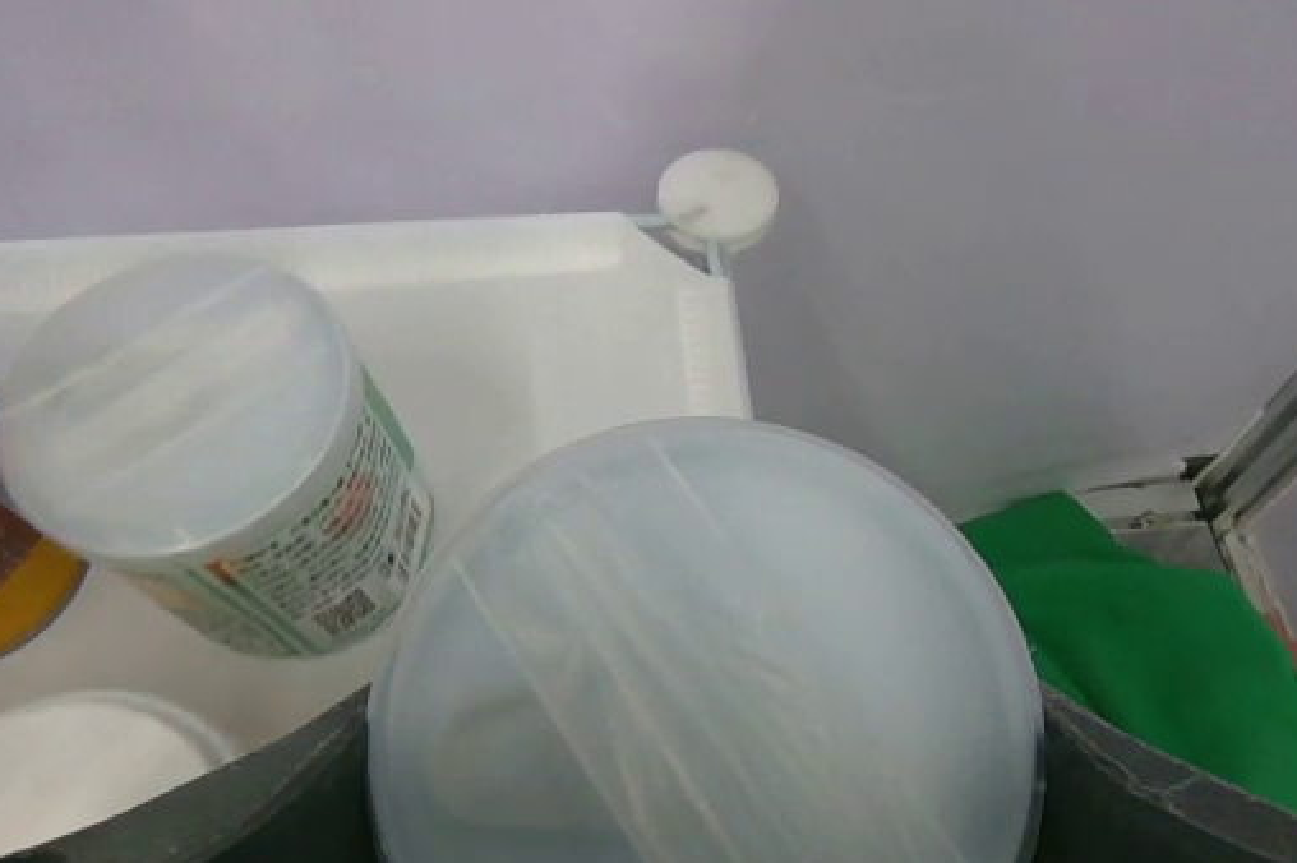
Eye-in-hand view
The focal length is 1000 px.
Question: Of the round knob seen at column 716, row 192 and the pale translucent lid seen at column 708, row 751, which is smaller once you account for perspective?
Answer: round knob

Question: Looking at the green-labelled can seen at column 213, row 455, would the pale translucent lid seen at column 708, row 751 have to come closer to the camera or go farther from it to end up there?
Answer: farther

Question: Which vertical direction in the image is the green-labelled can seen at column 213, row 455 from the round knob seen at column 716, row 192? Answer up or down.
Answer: down

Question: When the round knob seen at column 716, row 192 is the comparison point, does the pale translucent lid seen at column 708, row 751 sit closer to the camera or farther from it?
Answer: closer

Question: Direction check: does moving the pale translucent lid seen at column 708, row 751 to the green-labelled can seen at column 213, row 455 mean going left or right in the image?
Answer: left

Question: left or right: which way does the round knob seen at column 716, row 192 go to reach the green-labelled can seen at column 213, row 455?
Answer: left

